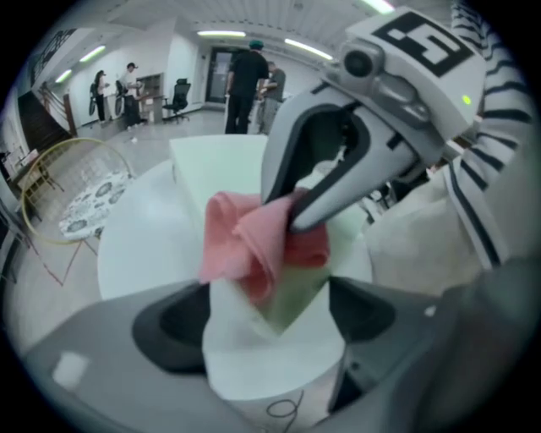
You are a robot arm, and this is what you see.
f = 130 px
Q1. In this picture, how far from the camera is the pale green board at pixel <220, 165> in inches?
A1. 5.2

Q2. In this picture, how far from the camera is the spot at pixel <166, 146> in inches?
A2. 57.3

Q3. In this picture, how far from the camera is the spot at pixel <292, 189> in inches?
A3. 4.4

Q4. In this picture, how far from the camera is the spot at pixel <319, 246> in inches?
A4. 3.7

